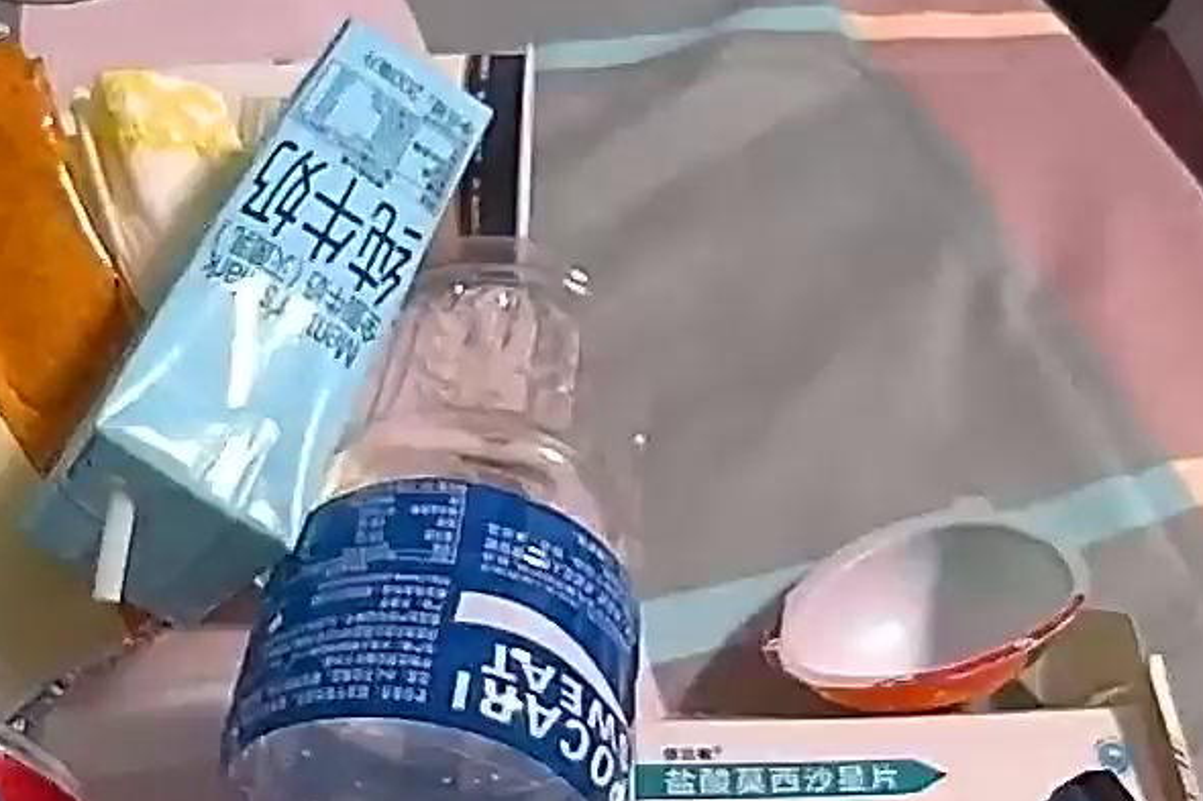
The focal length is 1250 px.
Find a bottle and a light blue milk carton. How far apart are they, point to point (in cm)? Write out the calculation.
Bottle: pixel (439, 673), depth ≈ 17.2 cm
Light blue milk carton: pixel (190, 479), depth ≈ 19.2 cm
Difference across the image ≈ 4.8 cm
Depth difference = 19.2 - 17.2 = 2.0 cm
Total distance = √(difference across the image² + depth difference²) = √(4.8² + 2.0²) = 5.2 cm
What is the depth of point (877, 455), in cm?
30.0
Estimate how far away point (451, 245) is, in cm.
29.0
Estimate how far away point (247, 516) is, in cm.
19.5
